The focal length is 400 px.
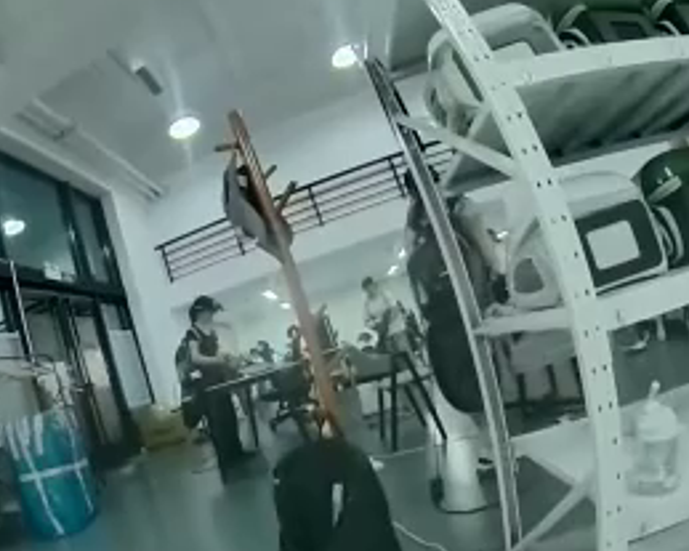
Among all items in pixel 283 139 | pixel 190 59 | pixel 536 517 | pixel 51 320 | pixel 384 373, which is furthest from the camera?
pixel 283 139

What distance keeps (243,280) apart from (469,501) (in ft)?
19.048

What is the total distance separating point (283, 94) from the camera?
21.487 feet

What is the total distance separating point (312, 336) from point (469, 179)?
702mm

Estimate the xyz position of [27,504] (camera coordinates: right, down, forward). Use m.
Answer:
(-2.014, 1.477, 1.767)

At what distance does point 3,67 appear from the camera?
1332 mm

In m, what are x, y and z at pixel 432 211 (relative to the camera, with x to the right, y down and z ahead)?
(0.260, -0.189, 1.275)

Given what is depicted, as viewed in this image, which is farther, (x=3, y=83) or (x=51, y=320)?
(x=51, y=320)

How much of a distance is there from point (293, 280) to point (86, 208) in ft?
20.070

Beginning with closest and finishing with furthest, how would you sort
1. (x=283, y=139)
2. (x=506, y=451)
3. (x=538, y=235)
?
(x=538, y=235) → (x=506, y=451) → (x=283, y=139)

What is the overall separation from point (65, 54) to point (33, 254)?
360.5cm

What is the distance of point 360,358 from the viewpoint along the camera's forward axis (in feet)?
8.967

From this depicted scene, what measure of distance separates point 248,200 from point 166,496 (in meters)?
2.541

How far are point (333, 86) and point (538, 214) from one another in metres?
6.863

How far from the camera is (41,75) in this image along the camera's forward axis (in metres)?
1.451

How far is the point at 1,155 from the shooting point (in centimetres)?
391.3

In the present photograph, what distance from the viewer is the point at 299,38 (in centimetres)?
565.6

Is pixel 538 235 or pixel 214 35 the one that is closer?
pixel 538 235

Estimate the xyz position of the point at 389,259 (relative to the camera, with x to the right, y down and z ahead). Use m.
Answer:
(0.722, -0.258, 6.838)

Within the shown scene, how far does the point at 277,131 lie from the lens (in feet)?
22.968

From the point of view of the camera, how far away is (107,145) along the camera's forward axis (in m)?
5.547

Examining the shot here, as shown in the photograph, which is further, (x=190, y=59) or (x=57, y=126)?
(x=190, y=59)

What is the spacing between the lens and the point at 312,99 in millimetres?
6914
